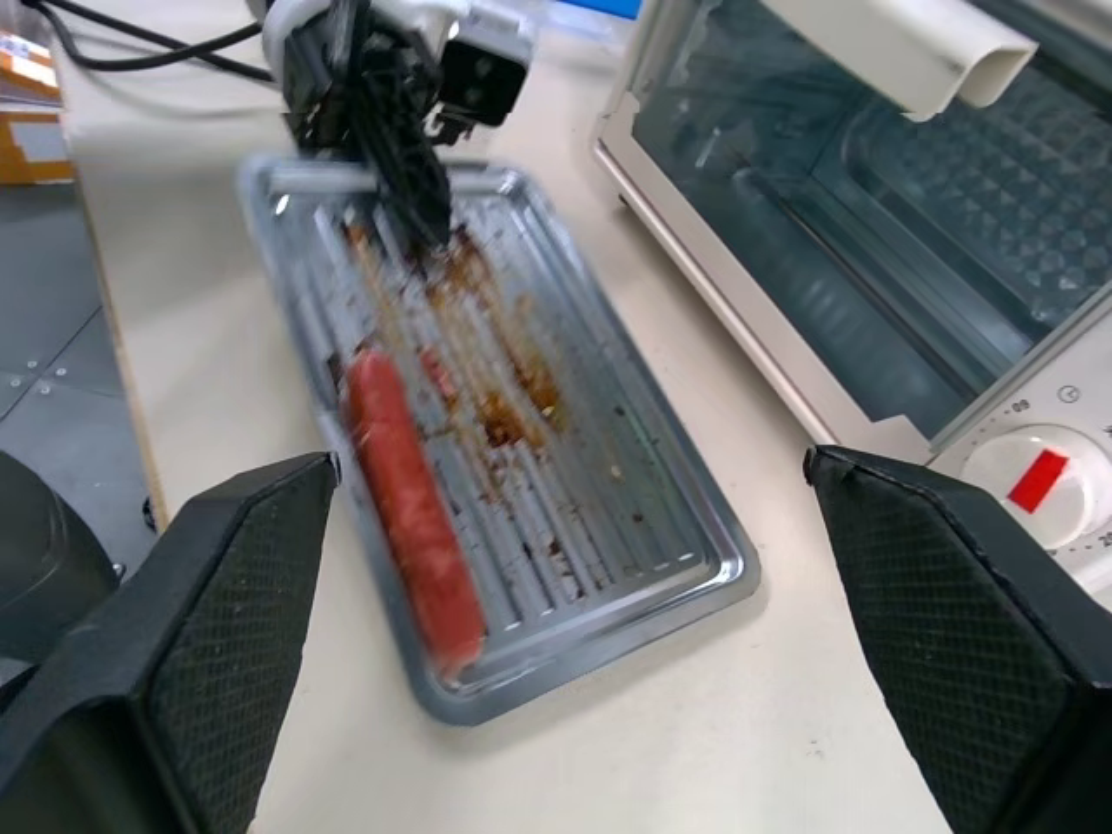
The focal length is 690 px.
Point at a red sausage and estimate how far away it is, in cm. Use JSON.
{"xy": [430, 563], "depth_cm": 21.4}
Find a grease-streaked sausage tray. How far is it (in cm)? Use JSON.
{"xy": [600, 537], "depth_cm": 26.8}
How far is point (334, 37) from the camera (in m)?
0.27
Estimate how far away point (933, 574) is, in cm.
7.2
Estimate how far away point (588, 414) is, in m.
0.30
